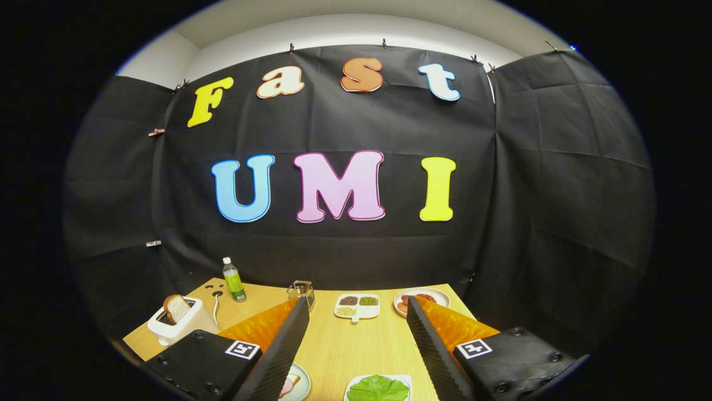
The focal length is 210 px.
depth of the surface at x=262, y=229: 82.6 cm.
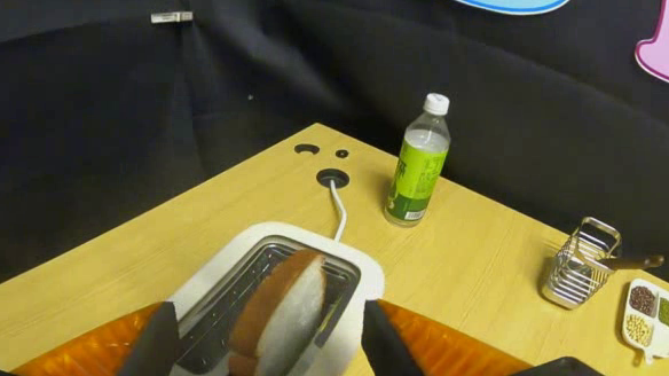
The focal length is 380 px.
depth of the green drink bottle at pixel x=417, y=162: 49.3 cm.
